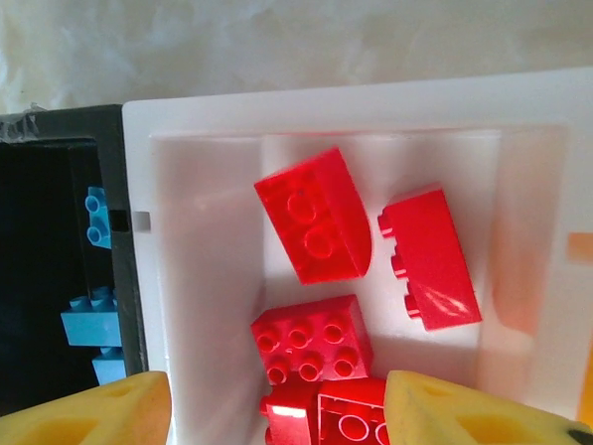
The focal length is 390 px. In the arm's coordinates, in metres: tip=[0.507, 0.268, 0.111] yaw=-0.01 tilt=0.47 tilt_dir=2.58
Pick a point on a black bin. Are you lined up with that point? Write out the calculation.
Black bin: at (121, 249)
Spot straight below the gripper: (358, 279)
Gap right in the image ≈ -0.062 m
Gap up in the image ≈ 0.025 m
Image right, in the arm's axes = (cos(yaw), sin(yaw)) = (cos(-0.01), sin(-0.01)) = (1.000, -0.010)
Image up, in the arm's axes = (-sin(yaw), cos(yaw)) = (0.010, 1.000)
Move = gap right · image right + gap up · image up = -0.062 · (1.000, -0.010) + 0.025 · (0.010, 1.000) = (-0.062, 0.026) m
Goal = tip + move = (0.507, 0.268) + (-0.062, 0.026) = (0.445, 0.294) m
Length of the move = √((-0.062)² + 0.026²) = 0.067 m
Lined up (within 0.02 m)? 0.067 ≥ 0.02, so no
